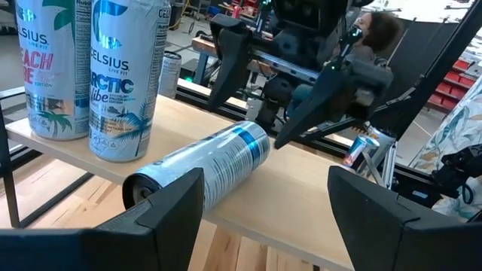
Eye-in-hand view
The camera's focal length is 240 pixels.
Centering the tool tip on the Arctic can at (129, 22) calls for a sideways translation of 3.7 inches left.
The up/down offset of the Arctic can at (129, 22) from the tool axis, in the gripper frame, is 2.9 inches up.
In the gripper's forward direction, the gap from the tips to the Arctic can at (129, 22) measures 3.9 inches.
